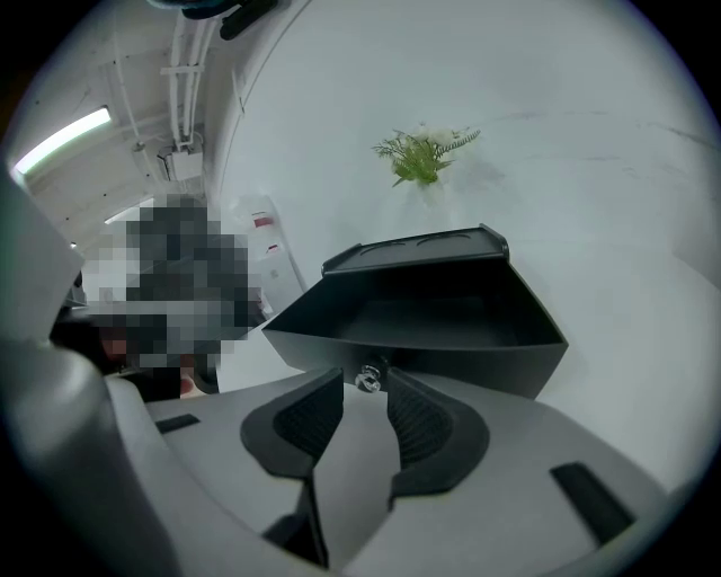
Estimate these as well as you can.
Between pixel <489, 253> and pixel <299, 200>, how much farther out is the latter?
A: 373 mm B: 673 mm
B
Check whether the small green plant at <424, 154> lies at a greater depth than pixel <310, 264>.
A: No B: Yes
A
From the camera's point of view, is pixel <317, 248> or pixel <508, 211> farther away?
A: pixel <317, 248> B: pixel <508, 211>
A
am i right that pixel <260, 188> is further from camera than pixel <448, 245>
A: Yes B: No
A
